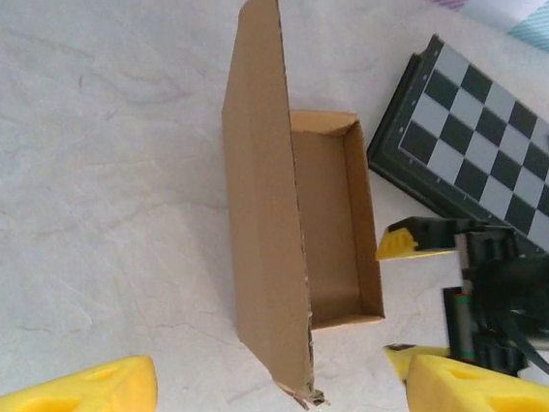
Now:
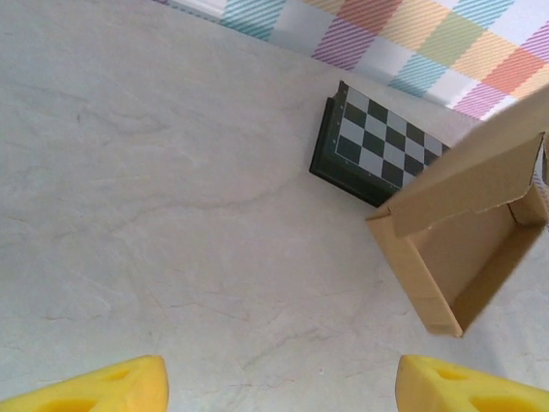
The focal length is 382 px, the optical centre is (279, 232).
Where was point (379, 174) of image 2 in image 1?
[451, 180]
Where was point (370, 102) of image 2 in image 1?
[469, 69]
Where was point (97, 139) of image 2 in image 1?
[99, 110]
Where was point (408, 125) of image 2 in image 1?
[516, 106]
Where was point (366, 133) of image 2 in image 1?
[450, 118]
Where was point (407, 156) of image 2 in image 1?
[500, 154]
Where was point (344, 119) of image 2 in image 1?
[423, 96]
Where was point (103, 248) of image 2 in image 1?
[91, 252]
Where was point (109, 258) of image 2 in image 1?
[97, 264]
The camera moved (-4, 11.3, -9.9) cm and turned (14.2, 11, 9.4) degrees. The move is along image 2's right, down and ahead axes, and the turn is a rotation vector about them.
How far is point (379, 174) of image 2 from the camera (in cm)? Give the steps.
Same point in image 1: (451, 180)
Lens distortion: small
Without the rotation = (451, 180) rotated by (-14.2, -11, -9.4) degrees = (365, 256)
Parallax in y = 256 - 174 = 82 px
Pixels from centre = 256 - 232 = 24 px
Depth = (focal length · move down - pixels from centre · move ahead) / parallax = (382 · 11.3 - 24 · (-9.9)) / 82 = (4316.6 - (-237.6)) / 82 = 4554.2 / 82 = 55.5 cm
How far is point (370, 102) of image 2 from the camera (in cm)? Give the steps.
Same point in image 1: (469, 69)
Lens distortion: small
Without the rotation = (469, 69) rotated by (-14.2, -11, -9.4) degrees = (357, 160)
Parallax in y = 160 - 102 = 58 px
Pixels from centre = 160 - 232 = -72 px
Depth = (focal length · move down - pixels from centre · move ahead) / parallax = (382 · 11.3 - (-72) · (-9.9)) / 58 = (4316.6 - 712.8) / 58 = 3603.8 / 58 = 62.1 cm
